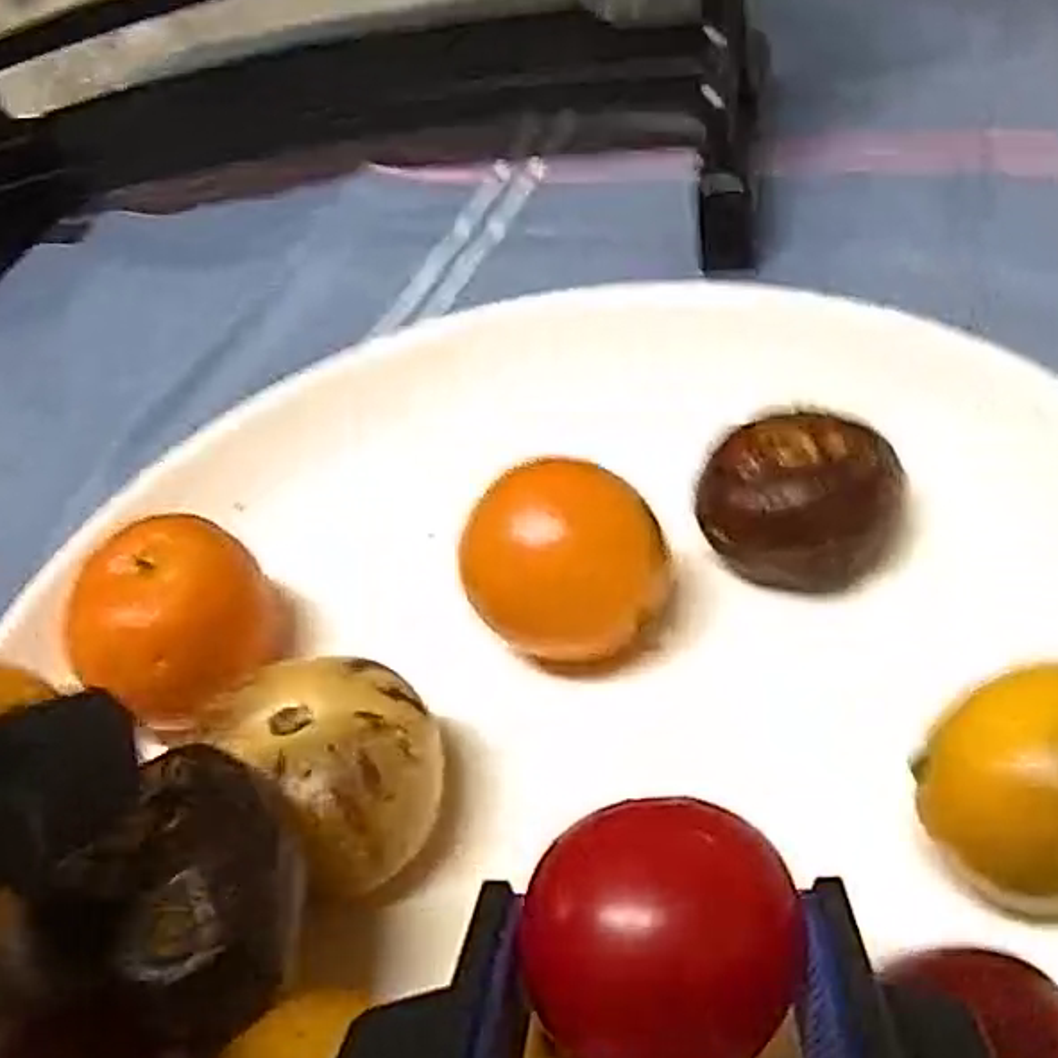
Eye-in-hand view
If a background remover erased everything farther away than the nearer of the tan fruit near 348,772 and the red tomato near 657,940, would the tan fruit near 348,772 be erased?
Answer: yes
With scissors working down from the picture's top, which of the brown chestnut-like fruit near 801,503 or the yellow citrus do they reach first?
Answer: the brown chestnut-like fruit
Someone ordered these by distance from the lens, farthest first: the red tomato near 657,940, then the tan fruit near 348,772. Is that correct or wrong?
Answer: wrong
When the brown chestnut-like fruit near 801,503 is dragged toward the photo's centre, which side of it leads, left or right?
Answer: left
For the red tomato near 657,940 to have a larger x coordinate than the yellow citrus, which way must the x-axis increase across the image: right or left?
Answer: left
After trading the spots of the tan fruit near 348,772 and the yellow citrus, which way would the yellow citrus have moved in the picture, right or left?
Answer: left
